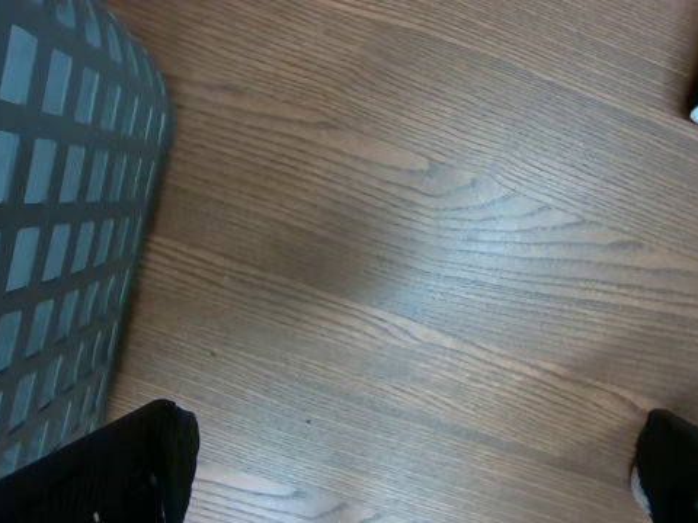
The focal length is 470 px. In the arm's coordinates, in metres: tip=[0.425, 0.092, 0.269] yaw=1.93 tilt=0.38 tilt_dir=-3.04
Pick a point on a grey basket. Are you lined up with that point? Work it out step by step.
Grey basket: at (58, 109)
Where the gripper would land: (375, 274)
Offset right in the picture ~ -0.130 m
Offset up in the picture ~ 0.085 m
Picture right, in the arm's axes = (cos(yaw), sin(yaw)) = (cos(1.93), sin(1.93)) = (-0.352, 0.936)
Picture up, in the arm's axes = (-sin(yaw), cos(yaw)) = (-0.936, -0.352)
Move = offset right * picture right + offset up * picture up = -0.130 * (-0.352, 0.936) + 0.085 * (-0.936, -0.352) = (-0.034, -0.152) m
Target = tip + move = (0.425, 0.092) + (-0.034, -0.152) = (0.391, -0.060) m
Length of the move = sqrt((-0.034)**2 + (-0.152)**2) = 0.156 m
Lined up (within 0.02 m)? 0.156 >= 0.02, so no
